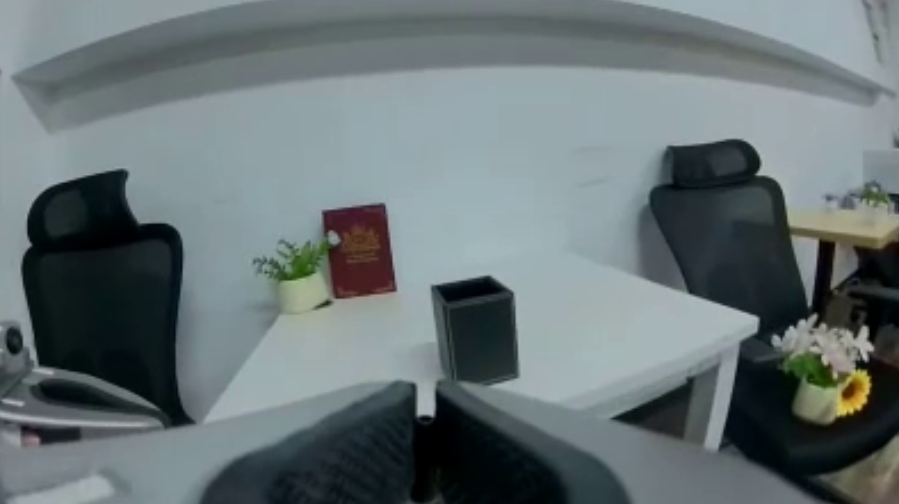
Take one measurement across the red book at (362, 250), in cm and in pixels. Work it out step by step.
Real size ~ 16.4 cm
Opposite edges: (326, 256), (391, 247)
Size in the image = sqrt((391 - 326)**2 + (256 - 247)**2) = 66 px
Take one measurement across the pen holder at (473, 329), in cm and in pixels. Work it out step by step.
Real size ~ 9.5 cm
Opposite edges: (436, 334), (516, 328)
Size in the image = sqrt((516 - 436)**2 + (334 - 328)**2) = 80 px
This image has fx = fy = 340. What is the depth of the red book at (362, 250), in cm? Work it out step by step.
Depth = focal length * real size / size in the image = 340 * 16.4 / 66 = 84.5 cm
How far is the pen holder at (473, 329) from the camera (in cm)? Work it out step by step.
Depth = focal length * real size / size in the image = 340 * 9.5 / 80 = 40.4 cm
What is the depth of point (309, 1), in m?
0.719
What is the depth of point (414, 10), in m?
0.843
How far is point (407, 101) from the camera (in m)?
0.899
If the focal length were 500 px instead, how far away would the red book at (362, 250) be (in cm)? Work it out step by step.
Depth = focal length * real size / size in the image = 500 * 16.4 / 66 = 124.2 cm
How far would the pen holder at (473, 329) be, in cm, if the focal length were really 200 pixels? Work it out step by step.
Depth = focal length * real size / size in the image = 200 * 9.5 / 80 = 23.8 cm
